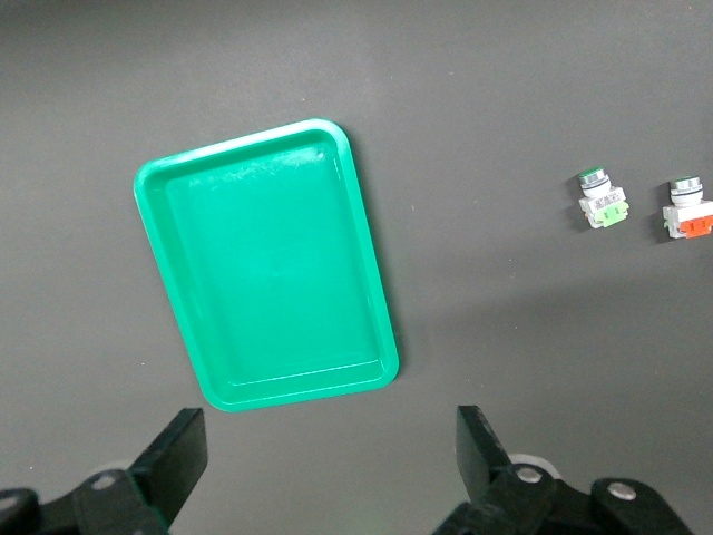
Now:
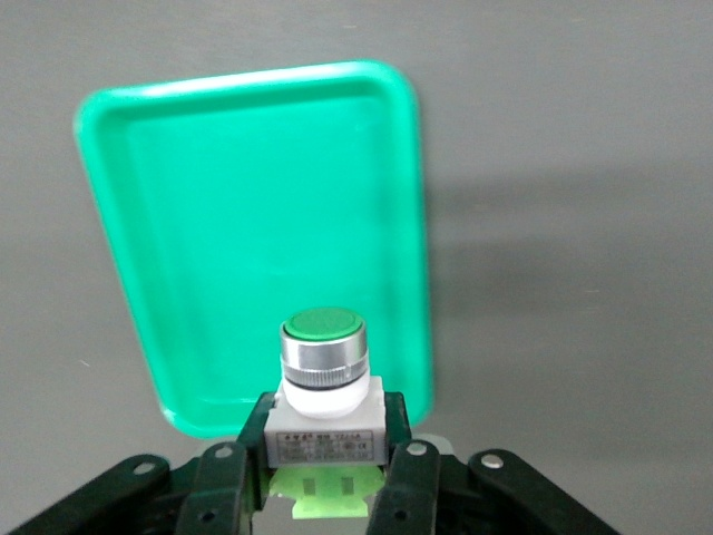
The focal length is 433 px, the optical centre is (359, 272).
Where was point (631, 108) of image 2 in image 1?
[502, 124]
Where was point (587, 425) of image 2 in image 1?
[534, 372]
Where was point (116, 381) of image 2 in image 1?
[166, 376]
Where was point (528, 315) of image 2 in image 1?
[465, 285]
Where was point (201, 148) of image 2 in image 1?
[214, 192]
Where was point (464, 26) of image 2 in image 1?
[377, 88]
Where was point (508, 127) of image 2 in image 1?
[420, 149]
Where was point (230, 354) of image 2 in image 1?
[247, 344]
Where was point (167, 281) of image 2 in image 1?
[198, 290]
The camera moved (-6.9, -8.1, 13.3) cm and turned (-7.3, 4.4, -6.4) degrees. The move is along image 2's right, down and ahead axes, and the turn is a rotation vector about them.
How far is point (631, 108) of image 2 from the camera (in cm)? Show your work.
Match in image 1: (502, 124)
Lens distortion: small
Without the rotation = (502, 124) rotated by (7.3, -4.4, 6.4) degrees = (491, 80)
Disparity in x = 491 - 631 = -140 px
Pixels from centre = 491 - 359 = 132 px
Depth = (focal length * move right - pixels from centre * move ahead) / disparity = (433 * (-6.9) - 132 * 13.3) / (-140) = (-2987.7 - 1755.6) / (-140) = -4743.3 / (-140) = 33.9 cm
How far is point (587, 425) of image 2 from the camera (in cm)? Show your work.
Match in image 1: (534, 372)
Lens distortion: small
Without the rotation = (534, 372) rotated by (7.3, -4.4, 6.4) degrees = (484, 330)
Disparity in x = 484 - 587 = -103 px
Pixels from centre = 484 - 359 = 125 px
Depth = (focal length * move right - pixels from centre * move ahead) / disparity = (433 * (-6.9) - 125 * 13.3) / (-103) = (-2987.7 - 1662.5) / (-103) = -4650.2 / (-103) = 45.1 cm
